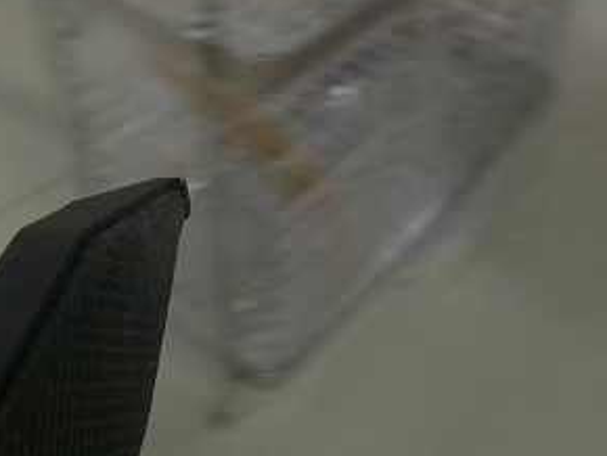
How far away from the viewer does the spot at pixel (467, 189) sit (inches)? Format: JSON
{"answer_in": 13.3}
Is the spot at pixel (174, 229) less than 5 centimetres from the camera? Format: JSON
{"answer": false}
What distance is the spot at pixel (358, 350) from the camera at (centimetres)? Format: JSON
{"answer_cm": 29.3}
